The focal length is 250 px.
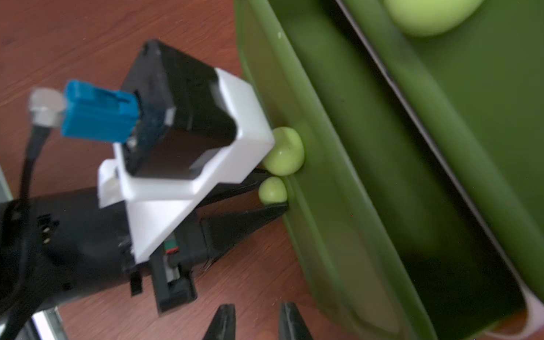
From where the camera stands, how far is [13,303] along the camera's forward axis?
0.10 m

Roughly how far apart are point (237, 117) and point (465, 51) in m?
0.08

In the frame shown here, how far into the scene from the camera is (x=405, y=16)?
7.6 centimetres

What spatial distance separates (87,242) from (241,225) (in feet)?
0.27

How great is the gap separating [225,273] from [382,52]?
18.2 cm

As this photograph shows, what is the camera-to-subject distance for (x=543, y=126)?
2.97 inches

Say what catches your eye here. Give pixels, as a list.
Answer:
- drawer (337, 199)

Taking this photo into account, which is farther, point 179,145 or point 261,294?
point 261,294

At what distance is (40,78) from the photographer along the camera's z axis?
266mm

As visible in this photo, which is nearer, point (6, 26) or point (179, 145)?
point (179, 145)

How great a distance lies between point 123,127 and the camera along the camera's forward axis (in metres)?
0.07

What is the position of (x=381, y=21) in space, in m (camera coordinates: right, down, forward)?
(0.041, -0.053, 0.098)

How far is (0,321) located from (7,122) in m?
0.23

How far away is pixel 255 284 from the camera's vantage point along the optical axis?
0.20m

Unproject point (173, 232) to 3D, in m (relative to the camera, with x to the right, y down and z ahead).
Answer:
(-0.053, 0.031, 0.128)

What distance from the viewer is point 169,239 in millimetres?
126

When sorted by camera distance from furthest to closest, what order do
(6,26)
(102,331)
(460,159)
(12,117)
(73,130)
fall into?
(6,26)
(12,117)
(102,331)
(460,159)
(73,130)

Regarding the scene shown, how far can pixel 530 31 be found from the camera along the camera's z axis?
0.255 feet
